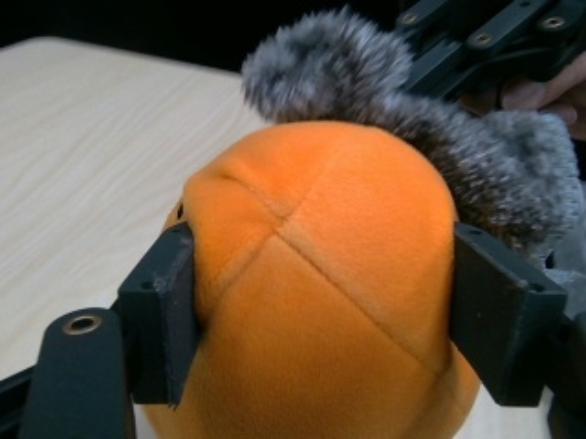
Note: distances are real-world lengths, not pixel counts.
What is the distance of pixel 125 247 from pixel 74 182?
0.289 ft

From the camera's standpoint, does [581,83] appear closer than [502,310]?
No

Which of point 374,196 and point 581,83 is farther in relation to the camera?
point 581,83

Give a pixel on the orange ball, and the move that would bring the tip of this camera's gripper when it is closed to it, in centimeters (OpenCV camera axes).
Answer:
(321,275), offset (-0.3, 0.4, -3.6)

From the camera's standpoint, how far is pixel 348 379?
0.076 metres

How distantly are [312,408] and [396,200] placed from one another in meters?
0.044

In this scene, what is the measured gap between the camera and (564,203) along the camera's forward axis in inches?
4.41

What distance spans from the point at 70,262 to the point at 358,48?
208mm

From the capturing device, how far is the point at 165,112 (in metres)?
0.387

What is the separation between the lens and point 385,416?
7.8 centimetres

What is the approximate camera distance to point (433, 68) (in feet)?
0.414

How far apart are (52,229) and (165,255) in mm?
223

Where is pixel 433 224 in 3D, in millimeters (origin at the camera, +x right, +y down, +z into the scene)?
(30, 1, 85)

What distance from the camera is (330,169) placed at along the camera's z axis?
0.083 meters

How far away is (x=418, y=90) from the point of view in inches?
4.93

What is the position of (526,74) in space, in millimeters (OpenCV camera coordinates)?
(80, -50, 137)

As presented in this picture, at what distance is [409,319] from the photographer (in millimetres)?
79
